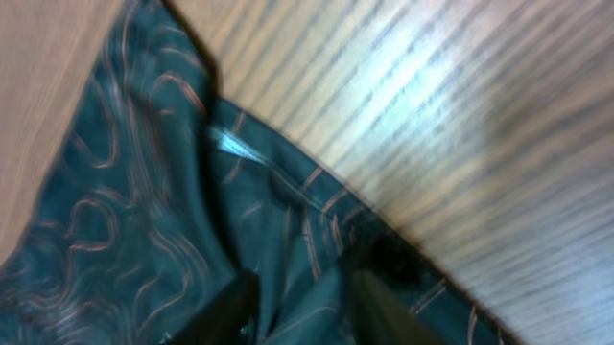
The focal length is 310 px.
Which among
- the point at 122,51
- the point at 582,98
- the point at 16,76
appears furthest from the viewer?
the point at 16,76

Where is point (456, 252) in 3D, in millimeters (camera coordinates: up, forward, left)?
(-34, 128, -63)

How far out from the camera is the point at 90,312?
26.9 cm

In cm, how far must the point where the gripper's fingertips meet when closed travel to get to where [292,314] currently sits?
7.7

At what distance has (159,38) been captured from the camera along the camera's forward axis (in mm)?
168

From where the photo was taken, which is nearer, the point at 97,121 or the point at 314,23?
the point at 314,23

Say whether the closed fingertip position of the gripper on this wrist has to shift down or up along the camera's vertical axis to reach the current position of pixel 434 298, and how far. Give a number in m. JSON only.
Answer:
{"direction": "down", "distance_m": 0.020}

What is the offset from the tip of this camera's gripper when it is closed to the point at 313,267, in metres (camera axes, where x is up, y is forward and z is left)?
(-0.013, 0.060, -0.005)

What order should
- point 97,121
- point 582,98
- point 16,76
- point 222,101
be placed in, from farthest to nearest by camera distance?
point 16,76 > point 97,121 > point 222,101 > point 582,98

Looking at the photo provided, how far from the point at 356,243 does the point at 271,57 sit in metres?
0.096

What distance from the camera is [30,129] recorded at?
25.2 cm

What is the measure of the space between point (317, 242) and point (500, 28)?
11.4 centimetres

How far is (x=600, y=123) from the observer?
0.100 metres

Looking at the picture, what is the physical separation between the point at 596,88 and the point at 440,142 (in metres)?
0.049

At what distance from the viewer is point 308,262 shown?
156 mm

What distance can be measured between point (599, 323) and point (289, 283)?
0.409 ft

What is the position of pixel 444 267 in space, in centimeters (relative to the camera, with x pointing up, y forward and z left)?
(-4.1, 13.1, -6.0)

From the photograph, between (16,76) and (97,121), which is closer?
(97,121)

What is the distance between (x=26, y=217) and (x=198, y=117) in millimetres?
246

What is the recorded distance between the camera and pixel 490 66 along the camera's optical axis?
11.0 centimetres

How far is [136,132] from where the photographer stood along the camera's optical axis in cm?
19.1

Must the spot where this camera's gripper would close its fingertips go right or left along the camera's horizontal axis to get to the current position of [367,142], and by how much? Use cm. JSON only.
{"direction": "right", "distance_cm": 2.8}

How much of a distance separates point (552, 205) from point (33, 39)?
32.8cm

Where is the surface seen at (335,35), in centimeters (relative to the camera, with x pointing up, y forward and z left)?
(5.7, 13.1, -1.3)

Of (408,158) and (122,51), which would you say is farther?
(122,51)

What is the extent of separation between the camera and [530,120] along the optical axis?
108 millimetres

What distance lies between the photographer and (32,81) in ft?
0.777
